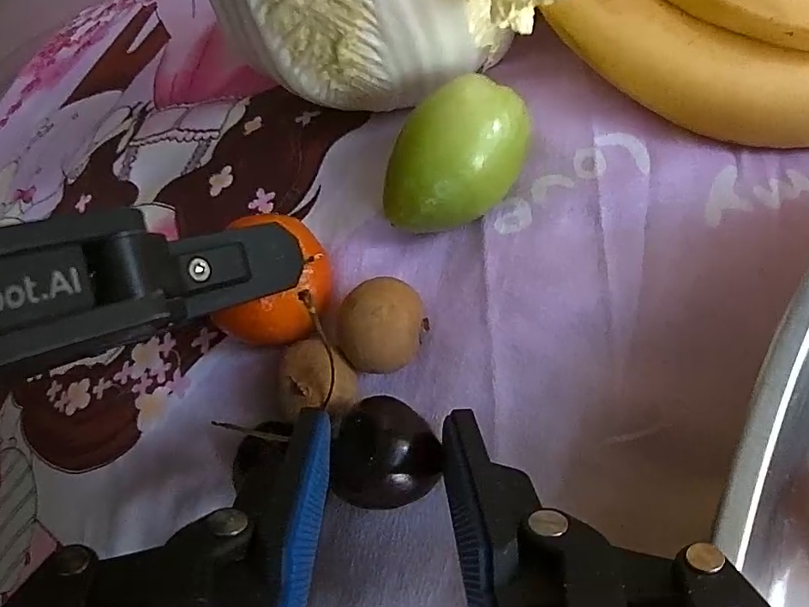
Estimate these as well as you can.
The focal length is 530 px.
<question>Placing cropped thumbnails of the green fruit near 458,153 and the larger orange near 272,321 side by side in their original left-to-right order, which would be at the left end, the green fruit near 458,153 or the larger orange near 272,321?
A) the green fruit
B) the larger orange</question>
<answer>B) the larger orange</answer>
<question>If the arms must not cross, with one working from the image's left and the other from its right, which object goes to the left arm, the green fruit near 458,153 or the larger orange near 272,321?
A) the larger orange
B) the green fruit</question>
<answer>A) the larger orange</answer>
<question>Treating the image as a 2D array with row 0 at the bottom, is the dark cherry near 386,452 in a lower-numbered row than the green fruit near 458,153?
A) no
B) yes</question>
<answer>B) yes</answer>
